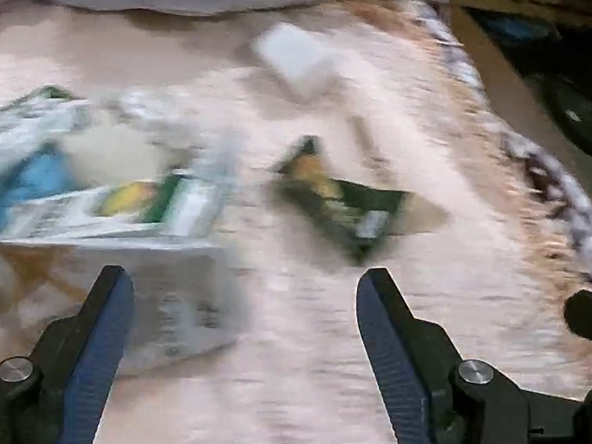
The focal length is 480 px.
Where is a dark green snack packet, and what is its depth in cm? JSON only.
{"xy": [340, 208], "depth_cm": 27.0}
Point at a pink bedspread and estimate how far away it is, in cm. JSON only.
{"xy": [251, 435], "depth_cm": 19.8}
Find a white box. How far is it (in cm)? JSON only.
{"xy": [294, 52], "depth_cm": 35.3}
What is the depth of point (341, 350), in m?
0.226
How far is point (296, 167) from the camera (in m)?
0.299
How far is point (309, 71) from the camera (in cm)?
34.3
